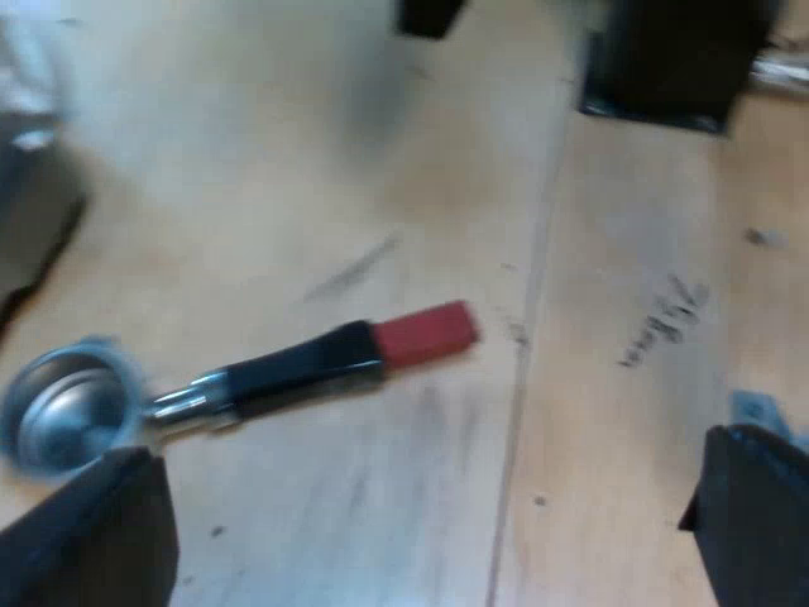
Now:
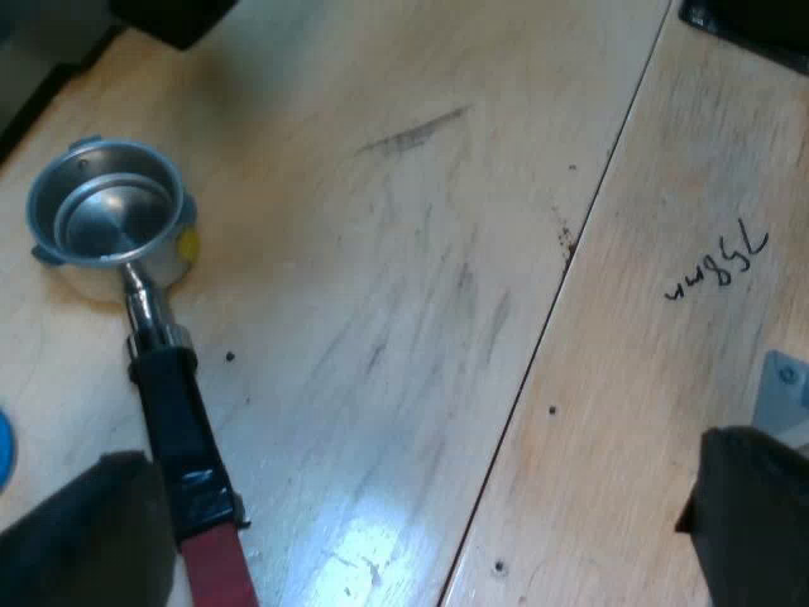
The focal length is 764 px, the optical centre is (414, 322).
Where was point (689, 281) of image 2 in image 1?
[640, 345]
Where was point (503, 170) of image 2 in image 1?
[442, 284]
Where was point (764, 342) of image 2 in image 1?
[724, 384]
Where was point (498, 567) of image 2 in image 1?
out of view
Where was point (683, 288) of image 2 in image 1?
[636, 353]
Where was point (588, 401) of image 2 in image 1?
[572, 485]
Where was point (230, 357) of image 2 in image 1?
[216, 531]
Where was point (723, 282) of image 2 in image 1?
[673, 338]
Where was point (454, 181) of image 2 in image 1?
[399, 306]
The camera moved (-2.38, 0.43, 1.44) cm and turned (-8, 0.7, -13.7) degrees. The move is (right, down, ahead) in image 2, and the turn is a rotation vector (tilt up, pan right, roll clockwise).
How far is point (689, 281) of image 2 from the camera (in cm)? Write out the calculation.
Same point in image 1: (640, 345)
Lens distortion: small
With the camera's turn undone = (640, 345) rotated by (8, -0.7, 13.7) degrees = (631, 291)
Parallax in x = 631 − 689 = -58 px
Pixels from centre = 631 − 414 = 217 px
Depth = (focal length × move right − pixels from centre × move ahead) ÷ parallax = (764 × (-2.38) − 217 × 1.44) ÷ (-58) = (-1818.32 − 312.48) ÷ (-58) = -2130.8 ÷ (-58) = 36.7 cm
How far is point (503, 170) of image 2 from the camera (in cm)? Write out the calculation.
Same point in image 1: (442, 284)
Lens distortion: small
With the camera's turn undone = (442, 284) rotated by (8, -0.7, 13.7) degrees = (454, 183)
Parallax in x = 454 − 503 = -49 px
Pixels from centre = 454 − 414 = 40 px
Depth = (focal length × move right − pixels from centre × move ahead) ÷ parallax = (764 × (-2.38) − 40 × 1.44) ÷ (-49) = (-1818.32 − 57.6) ÷ (-49) = -1875.92 ÷ (-49) = 38.3 cm
